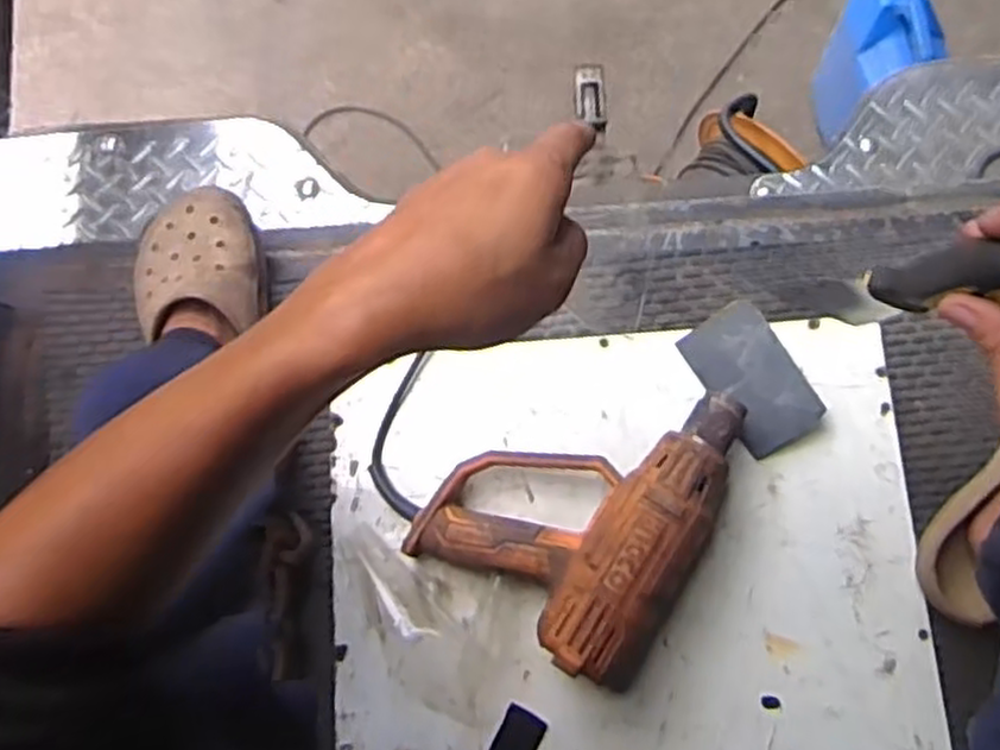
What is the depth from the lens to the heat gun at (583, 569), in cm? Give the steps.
Edges: (721, 394), (566, 673)
Actual size across the view ≈ 24.2 cm
Apparent size = √((721 - 566)² + (673 - 394)²) = 319 px
Focal length ≈ 880 px
Distance from the camera = focal length · actual size / apparent size = 880 · 24.2 / 319 = 66.8 cm
